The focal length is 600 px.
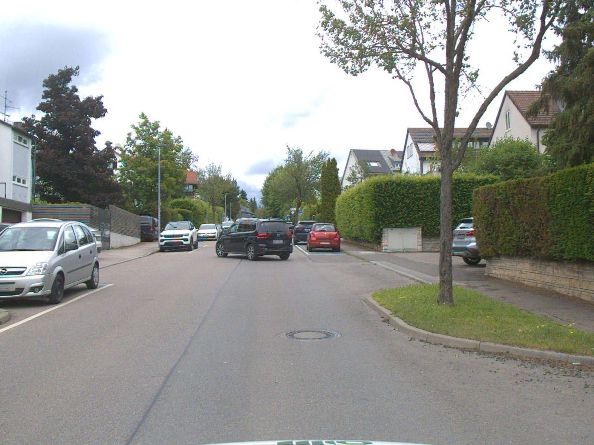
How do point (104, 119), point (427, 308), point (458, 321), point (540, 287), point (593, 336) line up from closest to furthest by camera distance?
point (593, 336)
point (458, 321)
point (427, 308)
point (540, 287)
point (104, 119)

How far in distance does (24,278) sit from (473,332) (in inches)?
328

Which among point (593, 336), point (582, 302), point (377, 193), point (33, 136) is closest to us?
point (593, 336)

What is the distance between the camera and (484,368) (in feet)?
20.9

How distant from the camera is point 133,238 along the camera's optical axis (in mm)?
40404

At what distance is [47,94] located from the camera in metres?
47.4

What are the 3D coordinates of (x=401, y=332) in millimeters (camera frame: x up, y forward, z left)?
(-1472, 8424, -1471)

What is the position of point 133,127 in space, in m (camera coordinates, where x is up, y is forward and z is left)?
(8.10, 53.20, 14.58)

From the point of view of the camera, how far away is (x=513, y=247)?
1411 centimetres

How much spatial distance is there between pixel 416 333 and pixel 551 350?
71.9 inches

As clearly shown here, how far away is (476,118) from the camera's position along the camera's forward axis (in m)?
9.70

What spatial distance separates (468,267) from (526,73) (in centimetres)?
1028

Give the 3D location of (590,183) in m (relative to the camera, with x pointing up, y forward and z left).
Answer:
(0.64, 10.37, -5.07)

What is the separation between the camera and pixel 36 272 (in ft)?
38.0

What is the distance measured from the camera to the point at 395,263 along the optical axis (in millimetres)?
21824

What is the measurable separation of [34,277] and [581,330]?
9417 mm

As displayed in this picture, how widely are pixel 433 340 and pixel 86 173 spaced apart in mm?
42623

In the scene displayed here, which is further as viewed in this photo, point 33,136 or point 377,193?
point 33,136

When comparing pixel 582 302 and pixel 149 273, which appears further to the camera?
pixel 149 273

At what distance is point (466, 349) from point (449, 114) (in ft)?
13.7

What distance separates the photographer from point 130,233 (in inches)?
1566

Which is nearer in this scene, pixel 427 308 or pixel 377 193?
pixel 427 308

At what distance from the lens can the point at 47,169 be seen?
45107 millimetres
